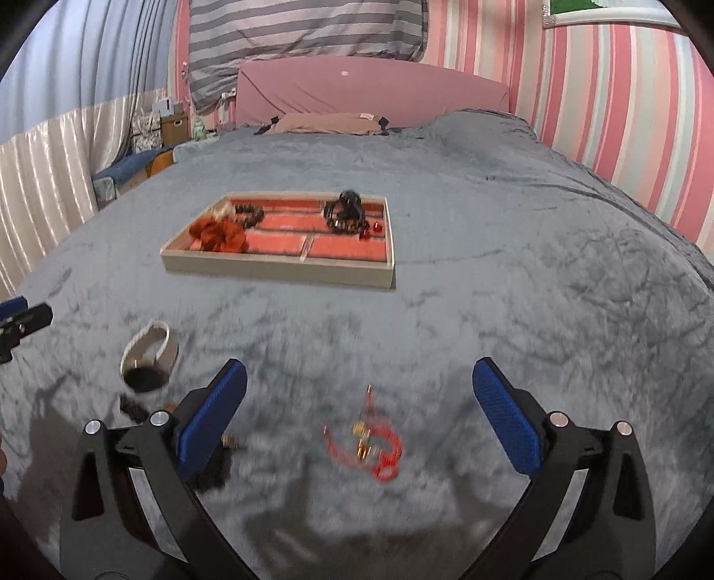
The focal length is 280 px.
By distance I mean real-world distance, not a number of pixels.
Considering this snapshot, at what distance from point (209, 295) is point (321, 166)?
24.05 inches

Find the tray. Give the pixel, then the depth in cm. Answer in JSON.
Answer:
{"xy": [277, 268], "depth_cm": 32.3}

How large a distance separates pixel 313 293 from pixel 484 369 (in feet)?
0.801

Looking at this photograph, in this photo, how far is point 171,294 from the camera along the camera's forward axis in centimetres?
30.1

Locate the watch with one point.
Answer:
[150, 357]

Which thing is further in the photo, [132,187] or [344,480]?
[132,187]

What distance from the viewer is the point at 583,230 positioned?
15.83 inches

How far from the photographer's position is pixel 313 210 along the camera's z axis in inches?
20.29

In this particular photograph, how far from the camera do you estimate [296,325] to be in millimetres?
279

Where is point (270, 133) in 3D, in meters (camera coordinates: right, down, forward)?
(-0.505, -0.882, 1.386)

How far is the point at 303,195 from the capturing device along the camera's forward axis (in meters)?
0.508

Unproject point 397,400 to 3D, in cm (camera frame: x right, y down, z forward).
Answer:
(3.5, 10.1, 22.2)

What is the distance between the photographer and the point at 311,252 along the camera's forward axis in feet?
1.302

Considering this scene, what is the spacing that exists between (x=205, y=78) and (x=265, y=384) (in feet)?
7.554

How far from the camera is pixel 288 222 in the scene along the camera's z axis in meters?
0.472

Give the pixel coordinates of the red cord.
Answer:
(371, 446)

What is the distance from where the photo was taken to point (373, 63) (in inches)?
56.50

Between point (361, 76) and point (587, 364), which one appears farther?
point (361, 76)

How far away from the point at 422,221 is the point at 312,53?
1804 millimetres

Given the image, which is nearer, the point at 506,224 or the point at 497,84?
the point at 506,224
